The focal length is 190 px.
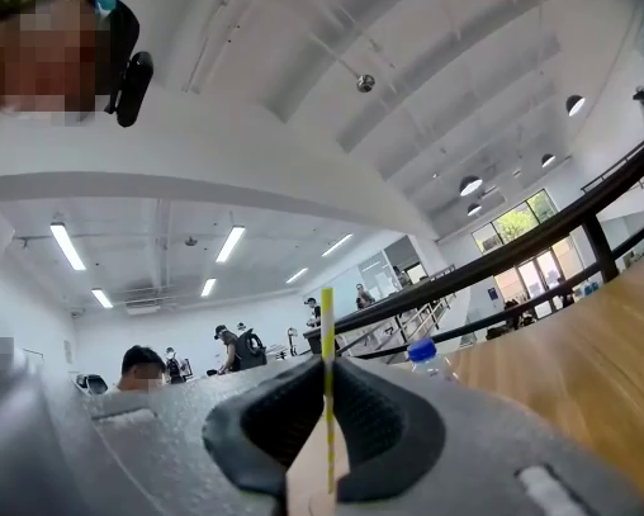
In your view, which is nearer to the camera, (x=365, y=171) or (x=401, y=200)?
(x=365, y=171)

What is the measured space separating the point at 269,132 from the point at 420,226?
4.618 metres

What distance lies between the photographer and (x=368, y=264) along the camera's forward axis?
5.781 m

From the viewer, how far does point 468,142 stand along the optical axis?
12.830 ft

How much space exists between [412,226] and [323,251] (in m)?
3.041

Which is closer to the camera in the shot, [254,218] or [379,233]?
[254,218]

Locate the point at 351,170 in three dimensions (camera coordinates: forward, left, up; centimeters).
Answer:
(329.1, -53.7, 159.0)

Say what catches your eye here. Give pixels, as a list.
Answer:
- straw (327, 336)

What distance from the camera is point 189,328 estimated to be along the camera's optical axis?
5038 mm

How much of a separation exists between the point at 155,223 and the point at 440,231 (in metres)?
8.180

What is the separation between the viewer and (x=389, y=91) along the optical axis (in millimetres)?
2686

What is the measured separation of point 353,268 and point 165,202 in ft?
16.658

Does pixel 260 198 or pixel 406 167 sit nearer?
pixel 260 198

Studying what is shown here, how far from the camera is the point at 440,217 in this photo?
6.197m

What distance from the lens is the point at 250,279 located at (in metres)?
6.237

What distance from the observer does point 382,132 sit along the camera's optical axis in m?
3.415

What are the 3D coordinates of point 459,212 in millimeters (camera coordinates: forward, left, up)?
(5805, -4818, 1633)

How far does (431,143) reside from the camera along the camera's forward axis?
12.372 ft
